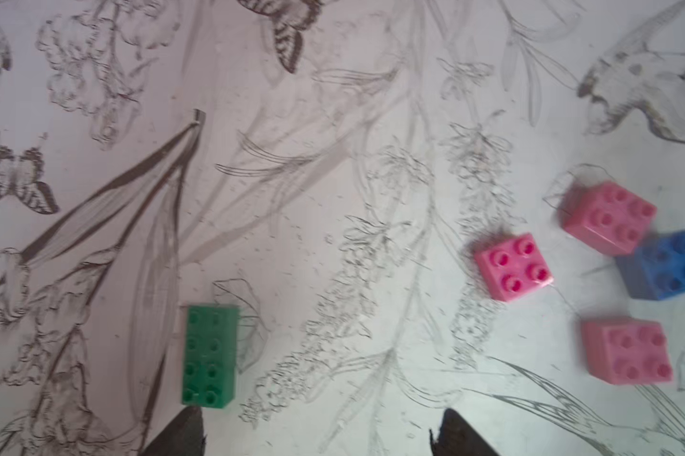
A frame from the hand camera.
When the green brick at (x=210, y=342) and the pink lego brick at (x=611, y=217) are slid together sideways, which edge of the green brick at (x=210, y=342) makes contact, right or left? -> right
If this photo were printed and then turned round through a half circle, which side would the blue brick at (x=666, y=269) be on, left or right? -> left
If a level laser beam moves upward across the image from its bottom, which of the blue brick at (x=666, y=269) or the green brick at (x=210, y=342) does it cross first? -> the green brick
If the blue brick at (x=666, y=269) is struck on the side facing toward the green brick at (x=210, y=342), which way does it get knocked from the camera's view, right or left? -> right
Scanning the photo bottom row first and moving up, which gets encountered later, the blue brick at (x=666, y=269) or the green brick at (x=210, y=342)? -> the blue brick
